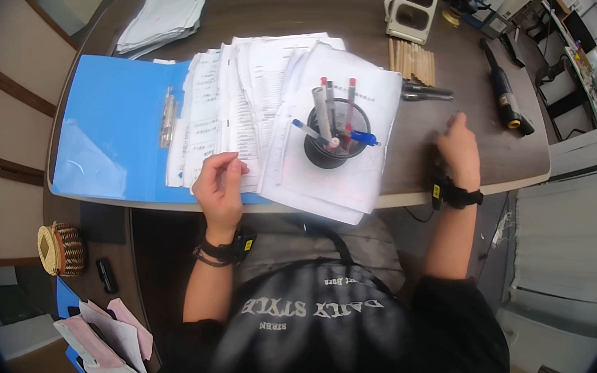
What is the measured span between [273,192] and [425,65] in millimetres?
456

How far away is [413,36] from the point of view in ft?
1.359

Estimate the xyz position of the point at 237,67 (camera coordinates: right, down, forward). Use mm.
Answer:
(-119, -231, 387)

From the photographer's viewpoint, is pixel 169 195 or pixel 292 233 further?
pixel 292 233

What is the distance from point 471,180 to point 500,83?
45.1 centimetres

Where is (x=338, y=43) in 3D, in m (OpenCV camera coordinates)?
(0.087, -0.311, 0.421)

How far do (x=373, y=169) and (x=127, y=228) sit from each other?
63.9cm

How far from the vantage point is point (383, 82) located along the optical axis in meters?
0.401

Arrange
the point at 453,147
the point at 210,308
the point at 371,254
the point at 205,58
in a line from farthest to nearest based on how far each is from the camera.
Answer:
the point at 371,254
the point at 205,58
the point at 210,308
the point at 453,147

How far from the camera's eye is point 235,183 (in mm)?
317

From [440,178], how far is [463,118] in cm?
13.4

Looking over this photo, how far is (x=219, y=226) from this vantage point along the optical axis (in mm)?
331

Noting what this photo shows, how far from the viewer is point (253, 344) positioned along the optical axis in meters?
0.238

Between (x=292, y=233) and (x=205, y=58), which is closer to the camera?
(x=205, y=58)

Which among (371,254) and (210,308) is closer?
(210,308)

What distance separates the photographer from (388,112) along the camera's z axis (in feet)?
1.302

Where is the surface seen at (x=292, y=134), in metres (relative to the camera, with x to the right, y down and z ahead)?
(-0.010, -0.090, 0.388)

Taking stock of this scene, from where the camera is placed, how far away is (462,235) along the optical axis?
0.323 meters

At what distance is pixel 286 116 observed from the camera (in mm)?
390

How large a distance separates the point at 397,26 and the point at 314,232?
0.539 meters

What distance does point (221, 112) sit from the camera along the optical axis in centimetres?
38.6

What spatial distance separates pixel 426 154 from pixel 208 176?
0.409 metres

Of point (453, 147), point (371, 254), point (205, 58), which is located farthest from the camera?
point (371, 254)
